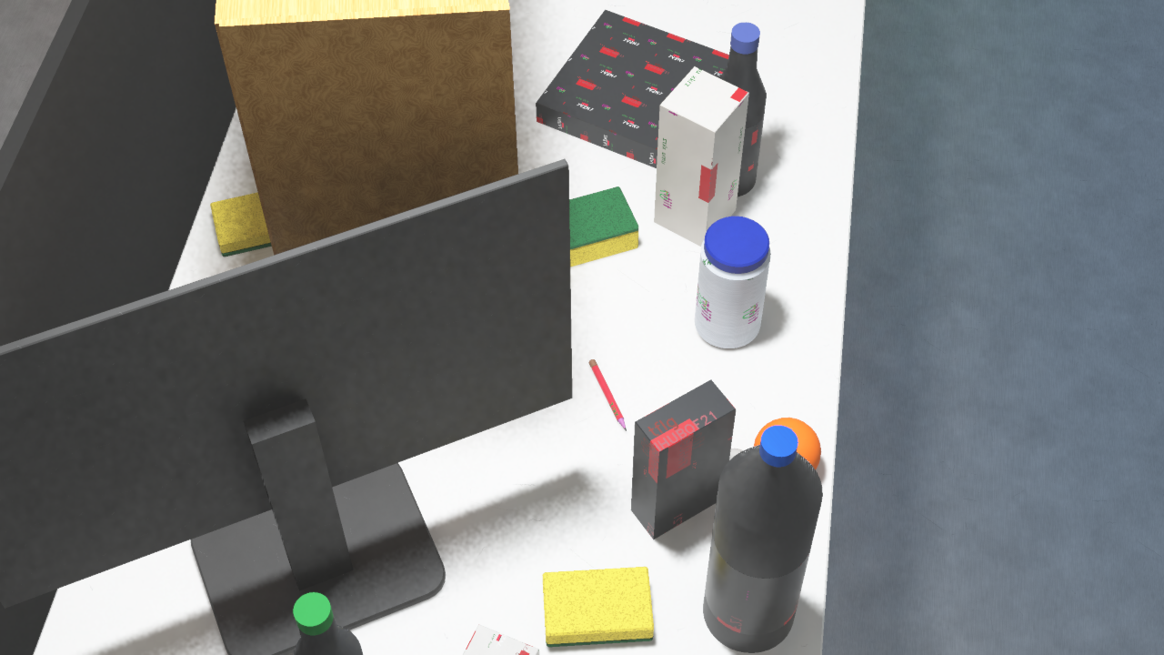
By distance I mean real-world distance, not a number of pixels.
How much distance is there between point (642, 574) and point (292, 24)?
63.1 centimetres

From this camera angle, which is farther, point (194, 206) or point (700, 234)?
point (194, 206)

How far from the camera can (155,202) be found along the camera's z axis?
83.24 inches

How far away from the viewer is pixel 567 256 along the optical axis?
1.367 metres

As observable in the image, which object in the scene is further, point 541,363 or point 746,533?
point 541,363

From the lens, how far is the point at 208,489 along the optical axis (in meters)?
1.410

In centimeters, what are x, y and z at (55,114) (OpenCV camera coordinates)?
(-57.9, -23.5, 177.8)

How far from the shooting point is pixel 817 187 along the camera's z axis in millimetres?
1864

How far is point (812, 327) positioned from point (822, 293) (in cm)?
4.8

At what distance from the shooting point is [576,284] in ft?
5.854

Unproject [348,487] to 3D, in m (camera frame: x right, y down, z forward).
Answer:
(-0.234, 0.160, 1.624)

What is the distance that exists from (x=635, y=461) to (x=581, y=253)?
328 mm

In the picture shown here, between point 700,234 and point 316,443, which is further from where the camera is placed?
point 700,234

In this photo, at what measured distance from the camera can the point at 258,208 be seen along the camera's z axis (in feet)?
5.961

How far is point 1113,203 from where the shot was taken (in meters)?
2.811

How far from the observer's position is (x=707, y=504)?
1613mm

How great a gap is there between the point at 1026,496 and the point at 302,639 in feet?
4.794

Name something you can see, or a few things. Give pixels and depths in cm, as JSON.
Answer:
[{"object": "box", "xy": [699, 154], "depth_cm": 169.6}, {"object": "sponge", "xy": [601, 226], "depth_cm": 178.3}]
